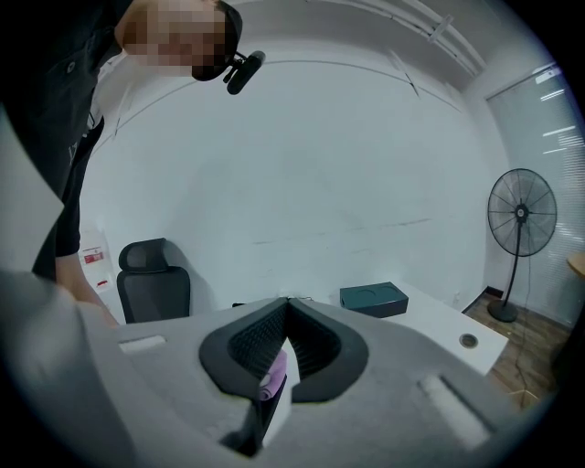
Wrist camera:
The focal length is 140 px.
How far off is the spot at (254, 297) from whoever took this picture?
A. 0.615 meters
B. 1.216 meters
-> A. 0.615 meters
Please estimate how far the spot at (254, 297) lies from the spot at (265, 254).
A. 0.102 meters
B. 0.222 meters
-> B. 0.222 meters
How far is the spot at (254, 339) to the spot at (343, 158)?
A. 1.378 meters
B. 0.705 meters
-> B. 0.705 meters
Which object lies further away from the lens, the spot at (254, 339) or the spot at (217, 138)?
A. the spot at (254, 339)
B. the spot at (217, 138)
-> B. the spot at (217, 138)
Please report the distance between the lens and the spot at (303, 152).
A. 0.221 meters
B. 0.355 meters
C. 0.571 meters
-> C. 0.571 meters
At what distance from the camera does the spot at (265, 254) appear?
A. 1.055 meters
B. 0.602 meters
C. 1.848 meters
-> B. 0.602 meters
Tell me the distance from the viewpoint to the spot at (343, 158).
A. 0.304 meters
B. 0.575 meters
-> B. 0.575 meters
